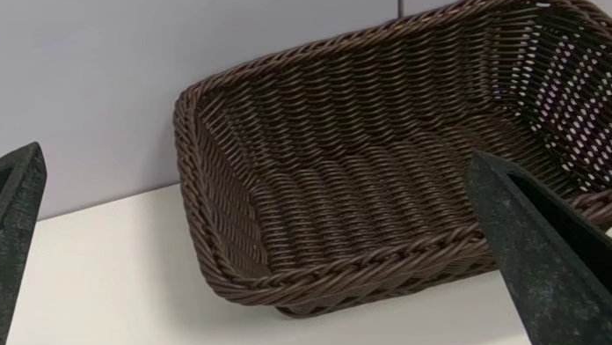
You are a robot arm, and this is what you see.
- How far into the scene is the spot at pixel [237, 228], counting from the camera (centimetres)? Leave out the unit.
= 39.8
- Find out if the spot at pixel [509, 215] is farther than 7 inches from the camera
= no
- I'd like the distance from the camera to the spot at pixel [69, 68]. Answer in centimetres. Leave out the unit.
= 39.6
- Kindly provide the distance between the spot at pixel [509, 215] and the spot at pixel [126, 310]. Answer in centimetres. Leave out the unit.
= 37.3
